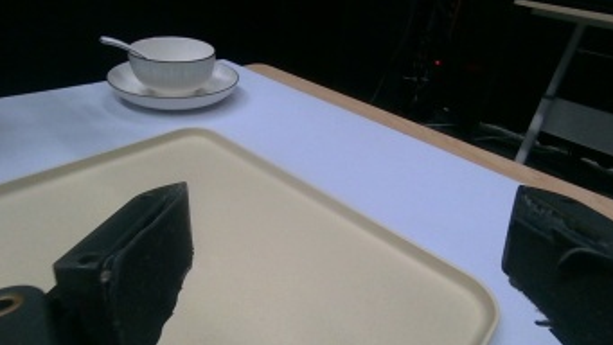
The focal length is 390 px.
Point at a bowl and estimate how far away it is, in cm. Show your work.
Pixel: (175, 70)
Opposite edges: (130, 65), (213, 65)
Size in the image = 213 − 130 = 83 px
Real size ≈ 10.4 cm
Depth = focal length × real size / size in the image = 390 × 10.4 / 83 = 48.9 cm
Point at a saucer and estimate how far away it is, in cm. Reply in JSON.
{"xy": [218, 88], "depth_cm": 55.0}
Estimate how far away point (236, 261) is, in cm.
30.5
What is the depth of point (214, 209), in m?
0.356
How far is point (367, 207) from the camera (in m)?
0.385
